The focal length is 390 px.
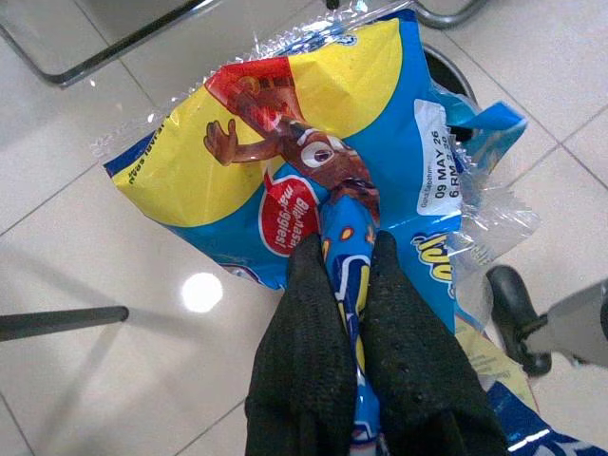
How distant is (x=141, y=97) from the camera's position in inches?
31.26

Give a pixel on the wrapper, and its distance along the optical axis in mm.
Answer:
(313, 161), 94 mm

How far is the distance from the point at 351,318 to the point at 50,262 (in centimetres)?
85.6

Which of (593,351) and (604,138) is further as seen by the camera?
(604,138)

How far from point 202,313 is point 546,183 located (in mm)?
696

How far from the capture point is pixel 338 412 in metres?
0.057

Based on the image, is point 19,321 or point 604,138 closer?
point 19,321

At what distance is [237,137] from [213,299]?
0.670 metres

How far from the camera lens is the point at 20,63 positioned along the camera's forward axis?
82.0 cm

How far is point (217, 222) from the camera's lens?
0.102 metres

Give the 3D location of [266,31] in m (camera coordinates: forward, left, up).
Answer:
(0.807, 0.080, 0.414)

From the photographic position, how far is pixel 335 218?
90 mm

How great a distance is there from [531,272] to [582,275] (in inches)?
3.60

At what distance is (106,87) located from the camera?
2.628 ft

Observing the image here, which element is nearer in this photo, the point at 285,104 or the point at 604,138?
the point at 285,104

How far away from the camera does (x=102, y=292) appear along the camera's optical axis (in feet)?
2.423

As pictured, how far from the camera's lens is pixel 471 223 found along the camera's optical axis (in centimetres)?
13.3

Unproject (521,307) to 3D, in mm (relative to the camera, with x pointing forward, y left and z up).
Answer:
(634, -361, -132)
